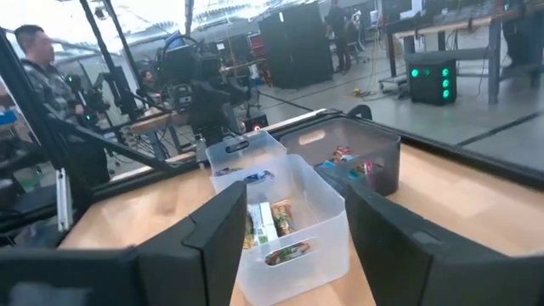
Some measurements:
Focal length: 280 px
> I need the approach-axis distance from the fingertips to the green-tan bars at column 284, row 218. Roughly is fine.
9 inches in the pointing direction.
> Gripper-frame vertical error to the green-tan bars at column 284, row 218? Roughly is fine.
The gripper should go 6 inches down.
